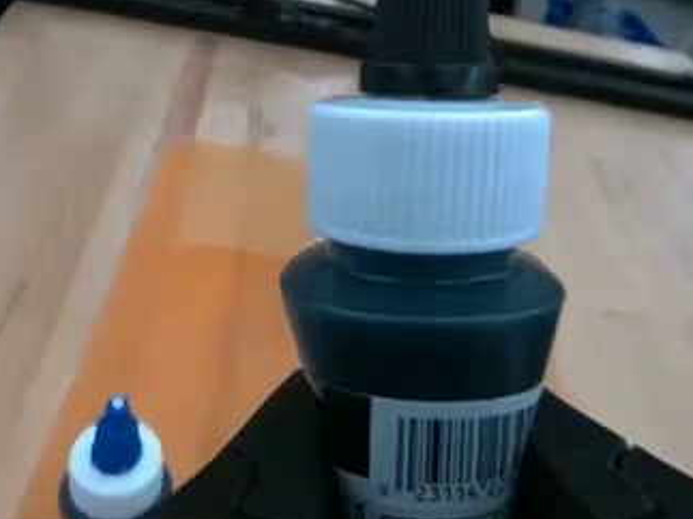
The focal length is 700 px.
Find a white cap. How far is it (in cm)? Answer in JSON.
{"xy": [430, 168], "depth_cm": 7.2}
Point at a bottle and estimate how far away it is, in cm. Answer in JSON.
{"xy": [421, 303], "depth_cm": 7.4}
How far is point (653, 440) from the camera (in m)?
0.379
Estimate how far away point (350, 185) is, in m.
0.075
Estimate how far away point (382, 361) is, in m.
0.074
